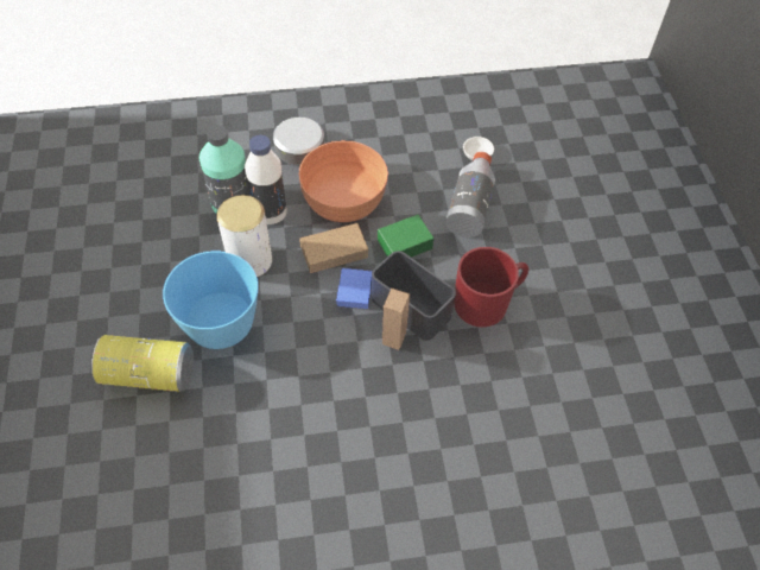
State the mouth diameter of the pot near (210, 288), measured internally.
12.5 cm.
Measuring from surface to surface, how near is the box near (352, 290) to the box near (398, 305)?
4.4 cm.
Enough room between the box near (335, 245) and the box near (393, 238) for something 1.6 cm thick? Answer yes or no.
Yes.
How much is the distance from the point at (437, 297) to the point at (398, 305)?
12.4 cm.
